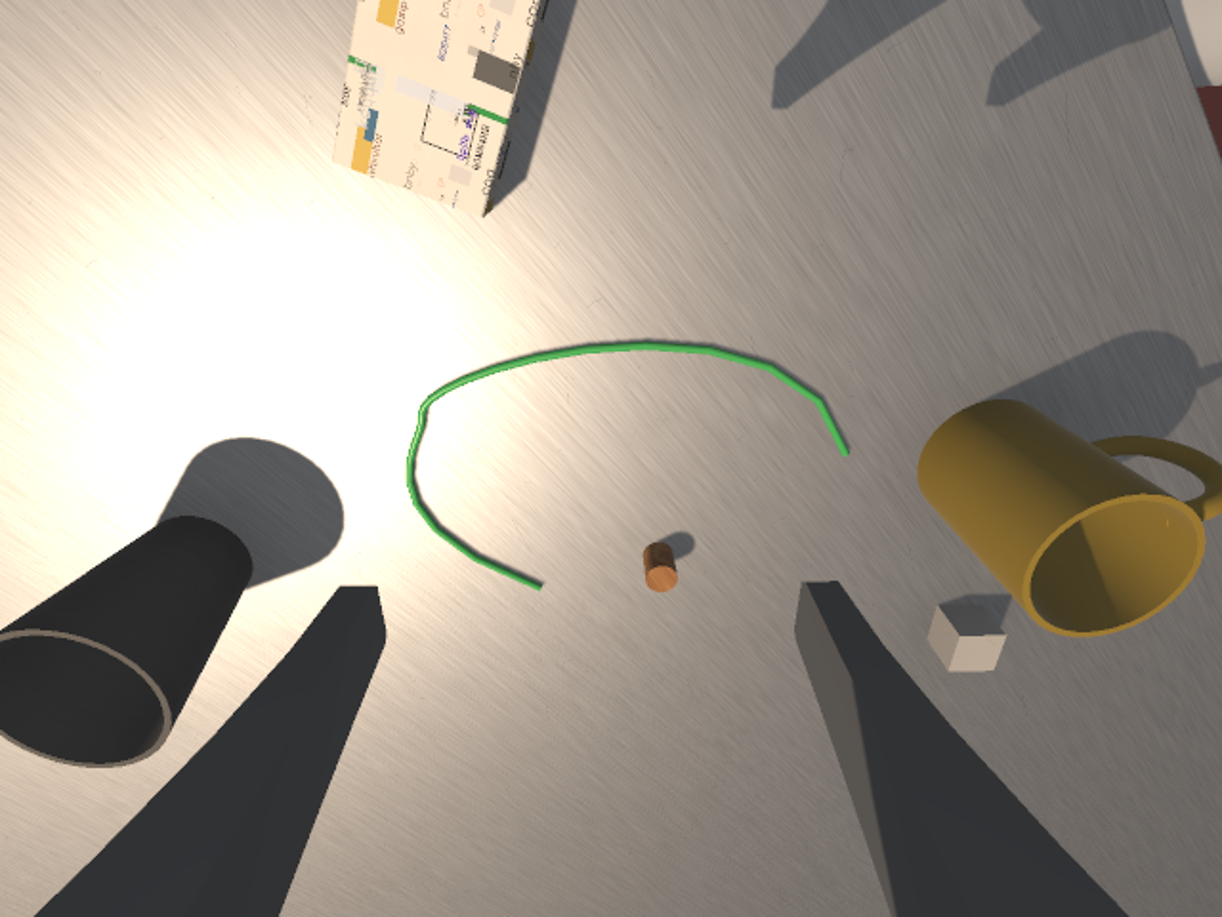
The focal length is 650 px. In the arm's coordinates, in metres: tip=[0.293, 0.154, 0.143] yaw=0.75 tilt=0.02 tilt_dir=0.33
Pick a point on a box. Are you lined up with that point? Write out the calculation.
Box: pixel (438, 94)
Where the gripper would land: (590, 307)
Gap right in the image ~ -0.056 m
Gap up in the image ~ 0.090 m
Image right, in the arm's axes = (cos(yaw), sin(yaw)) = (cos(0.75), sin(0.75)) = (0.732, 0.682)
Image up, in the arm's axes = (-sin(yaw), cos(yaw)) = (-0.682, 0.732)
Move = gap right * image right + gap up * image up = -0.056 * (0.732, 0.682) + 0.090 * (-0.682, 0.732) = (-0.102, 0.028) m
Target = tip + move = (0.293, 0.154) + (-0.102, 0.028) = (0.191, 0.182) m
Distance to move = sqrt((-0.102)**2 + 0.028**2) = 0.106 m
Lined up (within 0.02 m)? 0.106 >= 0.02, so no
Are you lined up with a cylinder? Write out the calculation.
Cylinder: pixel (659, 568)
Where the gripper would land: (590, 307)
Gap right in the image ~ 0.035 m
Gap up in the image ~ -0.137 m
Image right, in the arm's axes = (cos(yaw), sin(yaw)) = (cos(0.75), sin(0.75)) = (0.732, 0.682)
Image up, in the arm's axes = (-sin(yaw), cos(yaw)) = (-0.682, 0.732)
Move = gap right * image right + gap up * image up = 0.035 * (0.732, 0.682) + (-0.137) * (-0.682, 0.732) = (0.119, -0.076) m
Target = tip + move = (0.293, 0.154) + (0.119, -0.076) = (0.412, 0.078) m
Distance to move = sqrt(0.119**2 + (-0.076)**2) = 0.141 m
Lined up (within 0.02 m)? 0.141 >= 0.02, so no
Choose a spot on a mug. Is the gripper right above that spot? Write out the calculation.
Mug: pixel (1049, 486)
Where the gripper would land: (590, 307)
Gap right in the image ~ 0.192 m
Gap up in the image ~ -0.059 m
Image right, in the arm's axes = (cos(yaw), sin(yaw)) = (cos(0.75), sin(0.75)) = (0.732, 0.682)
Image up, in the arm's axes = (-sin(yaw), cos(yaw)) = (-0.682, 0.732)
Move = gap right * image right + gap up * image up = 0.192 * (0.732, 0.682) + (-0.059) * (-0.682, 0.732) = (0.181, 0.088) m
Target = tip + move = (0.293, 0.154) + (0.181, 0.088) = (0.474, 0.242) m
Distance to move = sqrt(0.181**2 + 0.088**2) = 0.201 m
Lined up (within 0.02 m)? 0.201 >= 0.02, so no
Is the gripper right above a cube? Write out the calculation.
Cube: pixel (965, 637)
Where the gripper would land: (590, 307)
Gap right in the image ~ 0.215 m
Gap up in the image ~ -0.189 m
Image right, in the arm's axes = (cos(yaw), sin(yaw)) = (cos(0.75), sin(0.75)) = (0.732, 0.682)
Image up, in the arm's axes = (-sin(yaw), cos(yaw)) = (-0.682, 0.732)
Move = gap right * image right + gap up * image up = 0.215 * (0.732, 0.682) + (-0.189) * (-0.682, 0.732) = (0.286, 0.008) m
Target = tip + move = (0.293, 0.154) + (0.286, 0.008) = (0.579, 0.162) m
Distance to move = sqrt(0.286**2 + 0.008**2) = 0.286 m
Lined up (within 0.02 m)? 0.286 >= 0.02, so no
